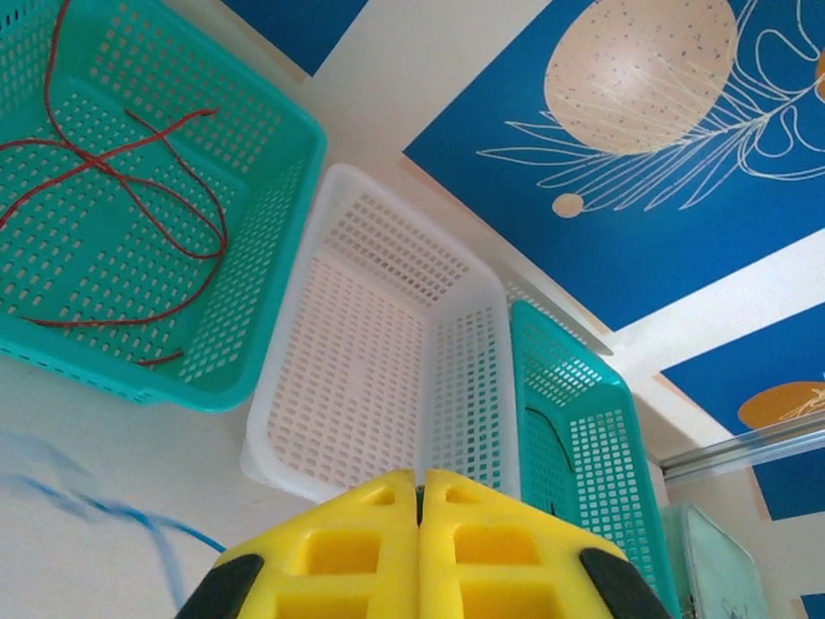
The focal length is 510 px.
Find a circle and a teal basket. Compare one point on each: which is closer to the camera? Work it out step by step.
Circle: at (640, 67), depth ≈ 48.5 cm
Teal basket: at (84, 257), depth ≈ 40.2 cm
Compare the depths: 40.2 < 48.5
Answer: teal basket
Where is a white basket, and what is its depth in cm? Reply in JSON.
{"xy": [388, 374], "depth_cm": 56.6}
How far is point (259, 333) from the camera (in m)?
0.358
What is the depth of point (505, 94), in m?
0.518
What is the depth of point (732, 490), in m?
0.896
